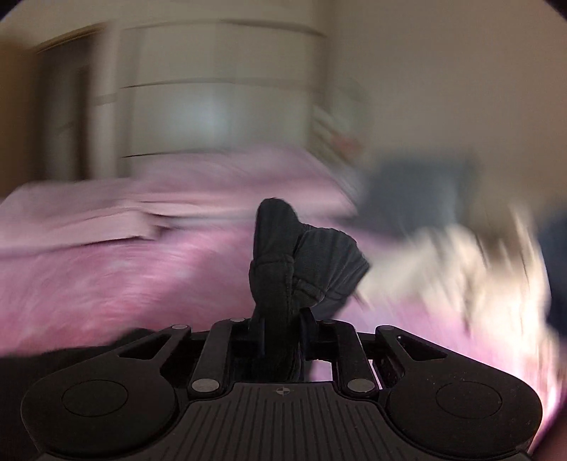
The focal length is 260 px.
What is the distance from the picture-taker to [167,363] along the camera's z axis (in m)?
0.068

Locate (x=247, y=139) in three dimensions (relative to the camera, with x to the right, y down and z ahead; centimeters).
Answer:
(-26.6, -81.8, 192.2)

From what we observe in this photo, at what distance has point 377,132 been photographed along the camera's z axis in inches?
50.30

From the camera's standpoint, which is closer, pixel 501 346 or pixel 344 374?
pixel 344 374

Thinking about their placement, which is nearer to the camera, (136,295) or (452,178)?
(136,295)

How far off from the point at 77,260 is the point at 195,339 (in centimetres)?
72.4

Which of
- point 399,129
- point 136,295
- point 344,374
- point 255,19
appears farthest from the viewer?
point 255,19

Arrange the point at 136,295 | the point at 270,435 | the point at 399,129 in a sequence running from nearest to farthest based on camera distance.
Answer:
1. the point at 270,435
2. the point at 136,295
3. the point at 399,129

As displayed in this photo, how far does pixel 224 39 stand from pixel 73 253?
6.110 feet

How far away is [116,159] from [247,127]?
1.122 metres

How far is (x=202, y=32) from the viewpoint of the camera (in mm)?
1488

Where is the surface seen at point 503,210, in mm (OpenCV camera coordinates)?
(658, -106, 587)

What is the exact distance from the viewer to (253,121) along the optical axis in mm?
1876

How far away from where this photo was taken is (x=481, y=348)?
299 mm

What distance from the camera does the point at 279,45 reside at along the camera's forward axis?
1.615 m

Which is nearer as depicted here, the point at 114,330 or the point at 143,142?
the point at 114,330

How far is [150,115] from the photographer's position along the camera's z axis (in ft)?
5.644

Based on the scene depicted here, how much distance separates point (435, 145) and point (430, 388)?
1.149m

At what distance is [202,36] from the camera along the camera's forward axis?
1504 millimetres

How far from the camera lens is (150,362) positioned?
63 millimetres

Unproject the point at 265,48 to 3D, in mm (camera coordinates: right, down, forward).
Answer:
(-124, -1503, 1615)

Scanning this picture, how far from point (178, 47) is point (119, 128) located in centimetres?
80.6

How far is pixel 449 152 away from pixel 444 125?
0.396ft
